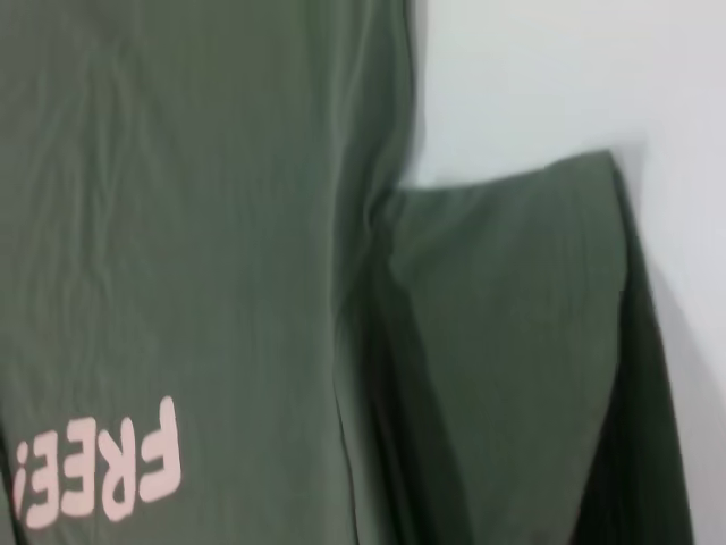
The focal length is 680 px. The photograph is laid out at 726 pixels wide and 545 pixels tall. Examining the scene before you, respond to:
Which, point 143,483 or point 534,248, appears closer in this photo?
point 534,248

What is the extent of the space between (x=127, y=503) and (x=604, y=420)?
261 mm

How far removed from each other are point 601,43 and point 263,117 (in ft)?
0.567

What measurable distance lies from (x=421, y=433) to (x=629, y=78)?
141 mm

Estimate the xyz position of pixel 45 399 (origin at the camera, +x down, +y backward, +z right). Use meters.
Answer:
(0.079, -0.442, -0.206)

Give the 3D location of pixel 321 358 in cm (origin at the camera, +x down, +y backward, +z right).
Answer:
(3.5, -29.2, -2.0)

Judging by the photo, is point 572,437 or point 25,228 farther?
point 25,228

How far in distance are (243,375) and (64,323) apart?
0.597 feet

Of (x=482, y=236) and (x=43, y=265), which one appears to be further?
(x=43, y=265)

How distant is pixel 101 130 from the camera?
0.457 m

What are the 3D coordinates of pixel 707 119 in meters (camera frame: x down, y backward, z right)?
(-0.047, -0.210, 0.102)

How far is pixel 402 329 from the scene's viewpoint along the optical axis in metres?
0.261

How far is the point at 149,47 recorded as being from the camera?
43.4cm

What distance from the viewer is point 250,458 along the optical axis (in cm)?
31.1

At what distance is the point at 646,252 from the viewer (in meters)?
0.216

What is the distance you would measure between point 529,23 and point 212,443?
0.231 m

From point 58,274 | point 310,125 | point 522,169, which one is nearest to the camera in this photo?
point 522,169

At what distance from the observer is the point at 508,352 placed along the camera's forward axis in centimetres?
23.8

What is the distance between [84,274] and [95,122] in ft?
0.344

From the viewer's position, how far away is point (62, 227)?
0.468 meters

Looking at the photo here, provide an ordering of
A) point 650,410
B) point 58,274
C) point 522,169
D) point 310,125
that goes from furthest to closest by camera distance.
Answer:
point 58,274
point 310,125
point 522,169
point 650,410

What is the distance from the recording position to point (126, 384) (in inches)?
15.22

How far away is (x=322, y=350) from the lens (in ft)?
0.960
